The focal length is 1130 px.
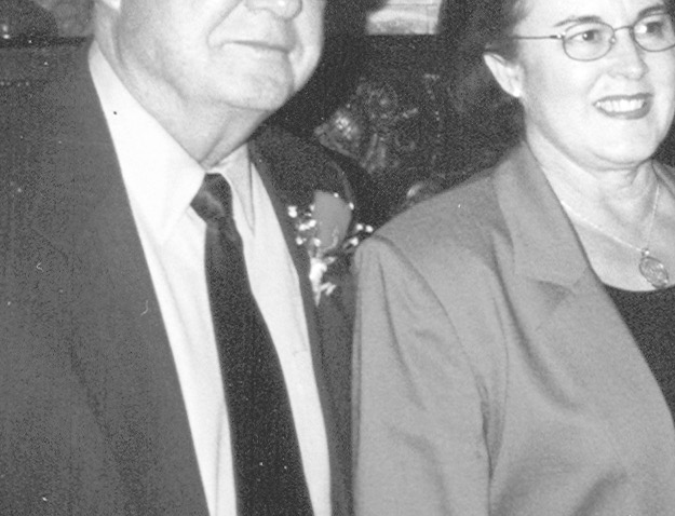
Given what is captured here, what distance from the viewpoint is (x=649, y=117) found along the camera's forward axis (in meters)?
1.93

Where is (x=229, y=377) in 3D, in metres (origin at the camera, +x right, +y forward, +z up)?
(-0.16, 1.83, -0.18)

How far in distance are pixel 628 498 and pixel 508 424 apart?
0.72ft

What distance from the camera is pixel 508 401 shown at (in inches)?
72.0

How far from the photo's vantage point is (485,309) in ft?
6.09

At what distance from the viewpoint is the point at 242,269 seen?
1.90m

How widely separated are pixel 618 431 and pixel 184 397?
671 millimetres

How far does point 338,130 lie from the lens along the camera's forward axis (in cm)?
316

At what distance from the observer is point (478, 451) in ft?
5.89

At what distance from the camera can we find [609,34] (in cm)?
192

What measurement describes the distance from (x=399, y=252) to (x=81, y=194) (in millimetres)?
501

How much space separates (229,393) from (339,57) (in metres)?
1.53

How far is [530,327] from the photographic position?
6.13 feet

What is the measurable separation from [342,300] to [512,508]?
19.7 inches

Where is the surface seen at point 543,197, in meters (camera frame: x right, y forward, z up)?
(0.36, 1.98, 0.11)

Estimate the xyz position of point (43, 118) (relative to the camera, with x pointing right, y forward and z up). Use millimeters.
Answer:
(-456, 1867, 224)

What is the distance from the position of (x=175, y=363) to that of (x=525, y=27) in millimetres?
827

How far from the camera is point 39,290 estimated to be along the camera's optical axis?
5.64 ft
